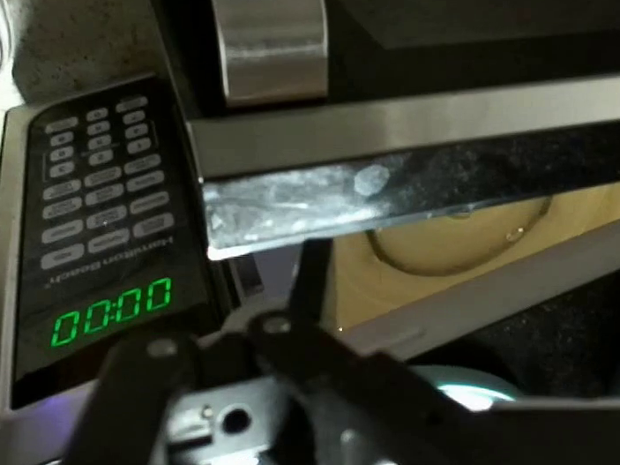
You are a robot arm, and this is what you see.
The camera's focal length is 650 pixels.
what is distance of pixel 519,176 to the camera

approx. 8.0 in

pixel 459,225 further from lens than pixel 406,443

yep

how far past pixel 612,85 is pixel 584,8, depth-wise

approx. 2.5 in

